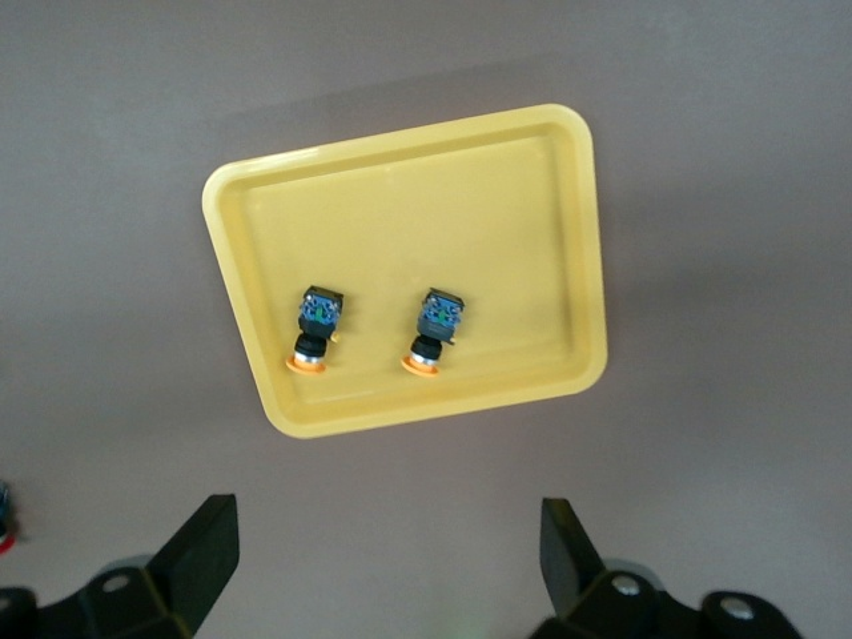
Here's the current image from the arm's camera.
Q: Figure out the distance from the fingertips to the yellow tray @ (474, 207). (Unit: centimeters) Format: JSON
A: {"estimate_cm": 35.0}
